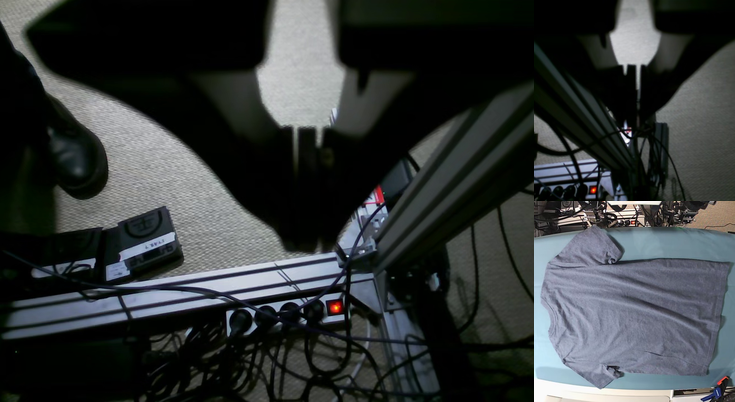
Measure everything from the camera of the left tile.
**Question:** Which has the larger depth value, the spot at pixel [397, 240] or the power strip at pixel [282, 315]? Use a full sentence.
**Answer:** Of the spot at pixel [397, 240] and the power strip at pixel [282, 315], the camera is farther from the power strip at pixel [282, 315].

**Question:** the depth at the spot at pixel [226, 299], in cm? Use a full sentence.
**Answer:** Looking through the camera, the spot at pixel [226, 299] is about 51.5 centimetres away.

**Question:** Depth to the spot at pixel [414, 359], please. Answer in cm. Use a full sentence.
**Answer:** The spot at pixel [414, 359] lies at roughly 46.3 centimetres from the camera.

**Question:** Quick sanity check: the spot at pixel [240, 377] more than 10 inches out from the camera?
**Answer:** yes

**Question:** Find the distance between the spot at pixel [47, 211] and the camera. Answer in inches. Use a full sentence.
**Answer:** The z-distance from the camera to the spot at pixel [47, 211] is 25.4 inches.

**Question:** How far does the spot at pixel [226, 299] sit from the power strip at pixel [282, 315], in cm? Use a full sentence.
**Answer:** The real-world distance between the power strip at pixel [282, 315] and the spot at pixel [226, 299] is approximately 10.2 centimetres.

